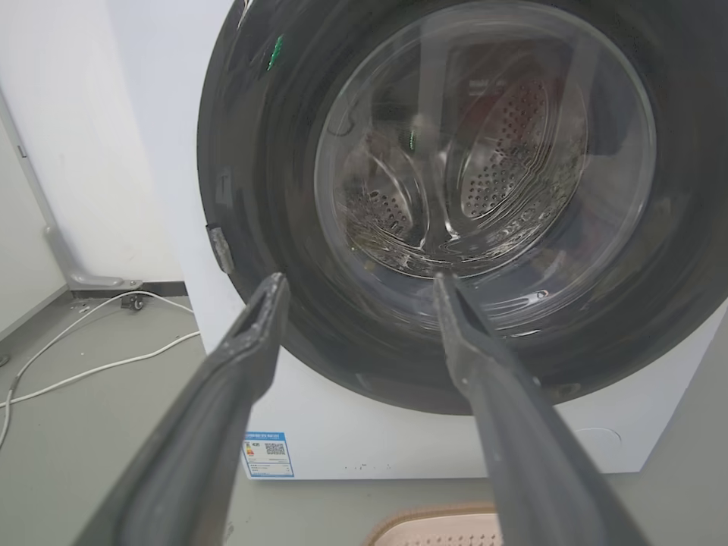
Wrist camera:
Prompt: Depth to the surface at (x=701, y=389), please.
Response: The depth is 716 millimeters.

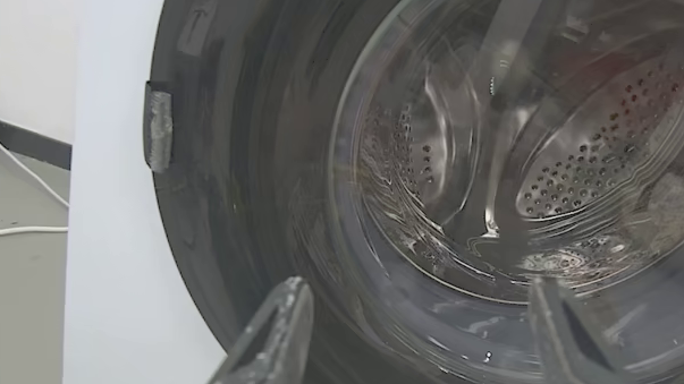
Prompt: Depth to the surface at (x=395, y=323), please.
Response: The depth is 419 millimeters.

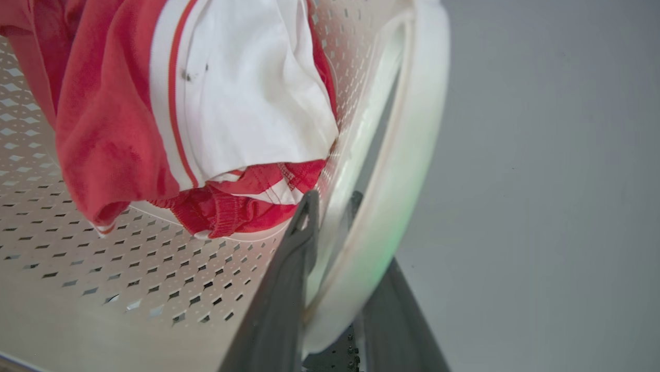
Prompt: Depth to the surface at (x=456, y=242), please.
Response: The depth is 327 millimeters.

